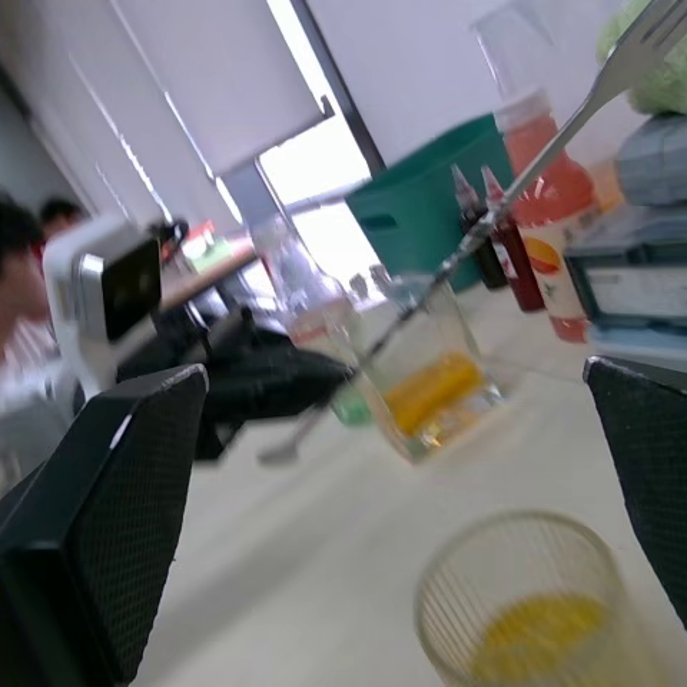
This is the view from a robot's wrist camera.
What is the position of the liquid expressed in the camera frame? Axes: x right, y up, z backward. Answer in centimeters.
(8.1, -2.8, -41.3)
Determine the vector, in centimeters, from the camera's origin to the juice bottle, with components along x right, y up, z backward.
(15.9, 9.7, -41.7)
